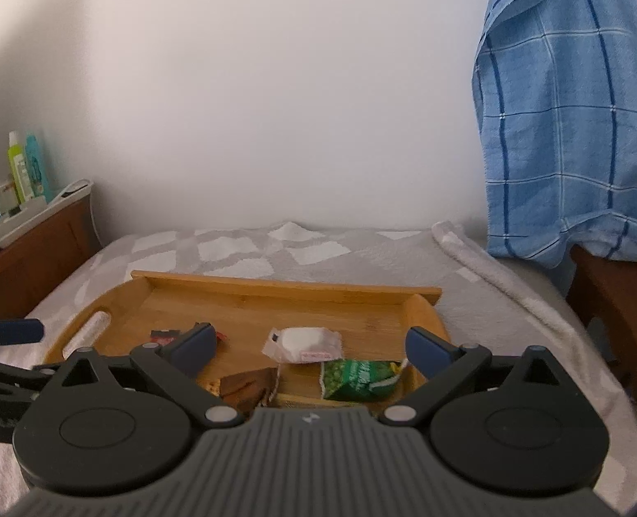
**Question:** What's the depth of pixel <503, 418> in this frame?
**Answer:** around 0.05 m

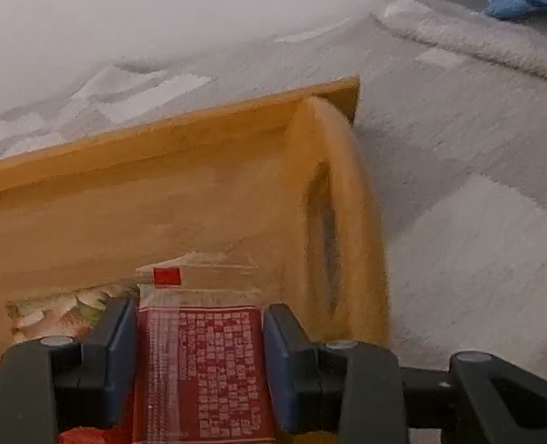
**Question:** What's the depth of pixel <312, 210> in this frame?
**Answer:** around 0.23 m

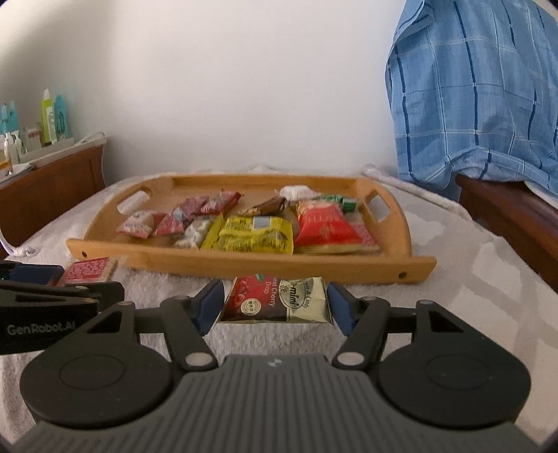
**Question:** What's the depth of pixel <135, 151> in this frame?
**Answer:** around 0.68 m

